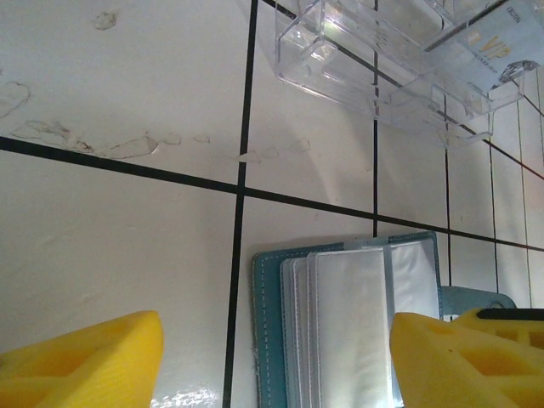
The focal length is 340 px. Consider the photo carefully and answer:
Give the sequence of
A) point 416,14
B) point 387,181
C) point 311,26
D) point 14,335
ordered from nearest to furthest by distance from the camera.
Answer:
point 14,335 < point 311,26 < point 387,181 < point 416,14

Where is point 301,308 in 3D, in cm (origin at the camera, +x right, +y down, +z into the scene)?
(1.4, 4.7, 15.5)

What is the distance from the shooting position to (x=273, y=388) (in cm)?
14.7

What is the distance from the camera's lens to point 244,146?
152mm

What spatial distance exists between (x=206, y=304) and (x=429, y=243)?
0.166m

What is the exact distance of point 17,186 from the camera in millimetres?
99

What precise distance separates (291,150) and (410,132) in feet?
0.395

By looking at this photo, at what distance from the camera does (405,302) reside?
206 millimetres

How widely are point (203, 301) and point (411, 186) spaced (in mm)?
173

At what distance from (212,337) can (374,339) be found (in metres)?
0.094

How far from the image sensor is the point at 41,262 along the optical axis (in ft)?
0.332

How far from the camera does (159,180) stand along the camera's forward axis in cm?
12.6

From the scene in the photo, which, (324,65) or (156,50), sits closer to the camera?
(156,50)

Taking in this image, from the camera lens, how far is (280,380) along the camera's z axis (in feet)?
0.489

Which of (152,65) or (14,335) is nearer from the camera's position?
(14,335)

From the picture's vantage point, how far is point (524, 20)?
18.9 centimetres

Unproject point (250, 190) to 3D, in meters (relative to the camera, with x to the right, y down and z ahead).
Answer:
(-0.009, -0.007, 0.152)

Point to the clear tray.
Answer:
[374,71]
